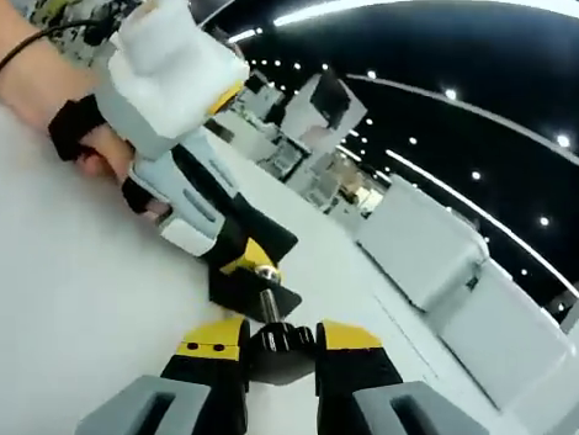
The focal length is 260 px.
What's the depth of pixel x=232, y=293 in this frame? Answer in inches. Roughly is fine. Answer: 6 in from the camera.
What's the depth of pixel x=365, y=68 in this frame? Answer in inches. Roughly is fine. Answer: 146 in from the camera.
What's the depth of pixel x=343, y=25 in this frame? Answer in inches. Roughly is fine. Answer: 117 in from the camera.
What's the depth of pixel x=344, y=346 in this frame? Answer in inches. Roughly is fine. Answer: 3 in from the camera.
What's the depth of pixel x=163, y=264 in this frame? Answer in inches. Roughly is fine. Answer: 6 in from the camera.
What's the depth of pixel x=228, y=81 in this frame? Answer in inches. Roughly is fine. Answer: 5 in from the camera.
